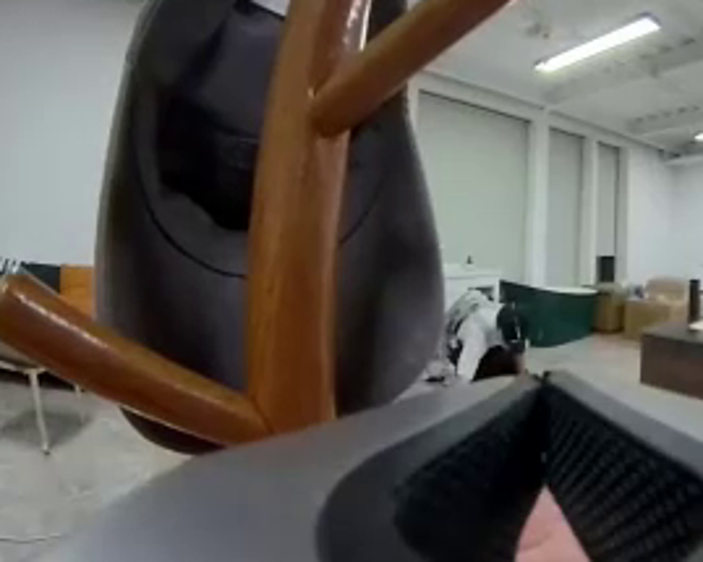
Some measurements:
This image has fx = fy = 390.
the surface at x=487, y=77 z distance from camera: 344 cm.
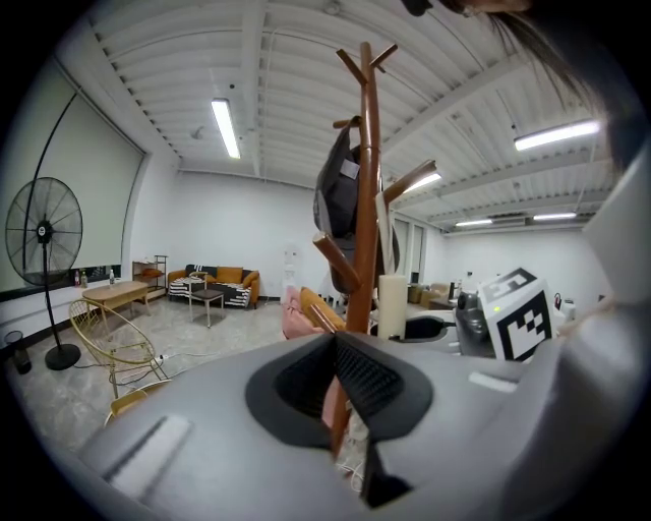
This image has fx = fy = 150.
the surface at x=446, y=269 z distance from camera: 450 cm.
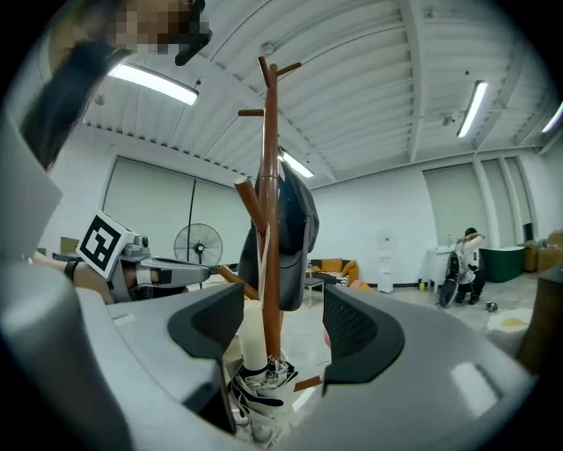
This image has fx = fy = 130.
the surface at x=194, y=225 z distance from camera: 189 cm.
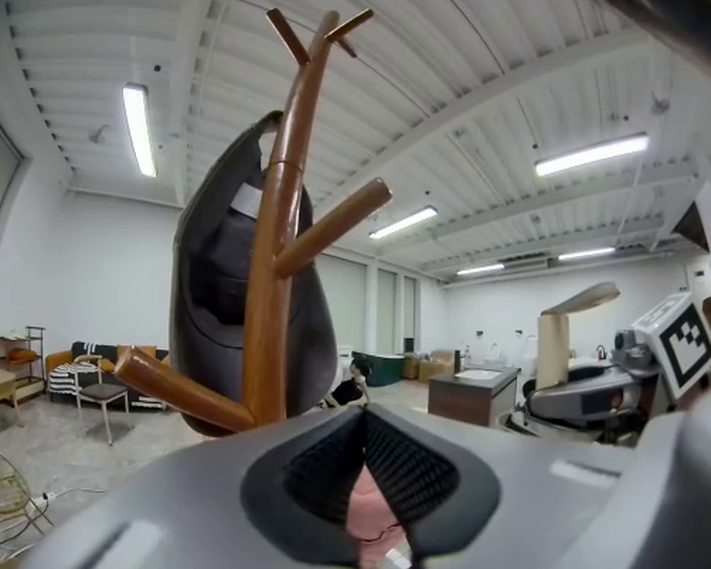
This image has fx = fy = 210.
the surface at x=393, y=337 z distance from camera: 467 cm.
